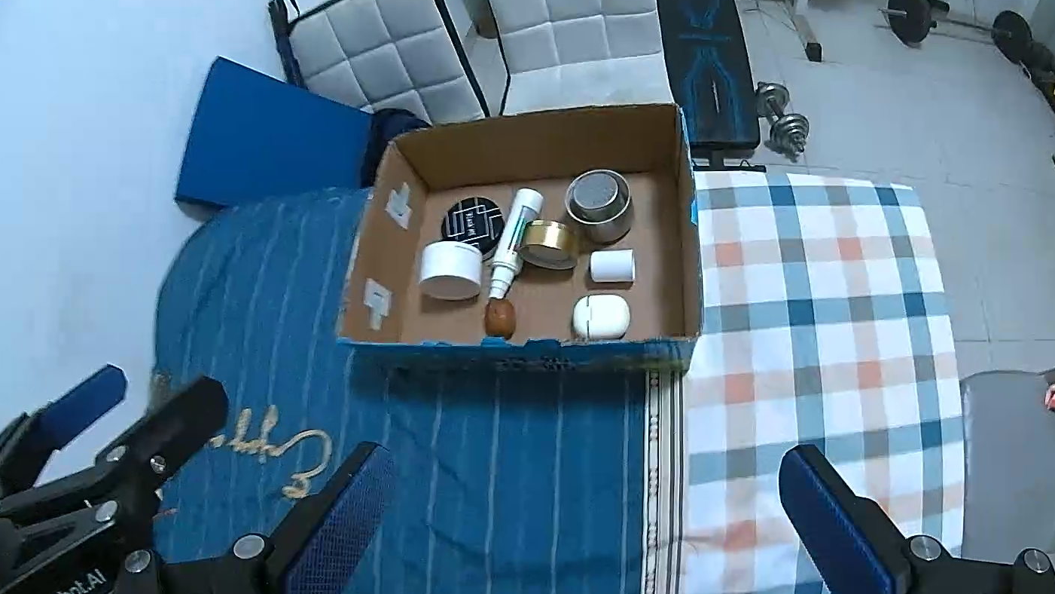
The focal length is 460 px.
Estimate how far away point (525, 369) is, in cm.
44.9
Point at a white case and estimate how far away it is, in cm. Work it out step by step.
Location: (602, 317)
Edges: (571, 318), (631, 318)
Size in pixels = 631 − 571 = 60 px
Actual size ≈ 5.7 cm
Depth = focal length × actual size / size in pixels = 460 × 5.7 / 60 = 43.7 cm
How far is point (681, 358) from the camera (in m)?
0.39
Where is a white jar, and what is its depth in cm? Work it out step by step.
Location: (449, 269)
Edges: (419, 269), (483, 273)
Size in pixels = √((483 − 419)² + (273 − 269)²) = 64 px
Actual size ≈ 6.6 cm
Depth = focal length × actual size / size in pixels = 460 × 6.6 / 64 = 47.4 cm
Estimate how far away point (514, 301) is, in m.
0.49
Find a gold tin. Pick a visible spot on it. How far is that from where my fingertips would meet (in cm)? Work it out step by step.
Where the fingertips would meet: at (590, 439), depth ≈ 12.9 cm
Gold tin: at (549, 242), depth ≈ 45.2 cm
Forward = object depth − fingertip depth = 45.2 − 12.9 = 32.3 cm
Right of the fingertips ≈ -3.7 cm
Down from the fingertips ≈ -10.5 cm
Straight-line distance = √(forward² + right² + down²) = √(32.3² + (-3.7)² + (-10.5)²) = 34.2 cm
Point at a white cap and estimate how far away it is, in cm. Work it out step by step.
Location: (611, 266)
Edges: (588, 268), (635, 266)
Size in pixels = √((635 − 588)² + (268 − 266)²) = 47 px
Actual size ≈ 4.7 cm
Depth = focal length × actual size / size in pixels = 460 × 4.7 / 47 = 46.0 cm
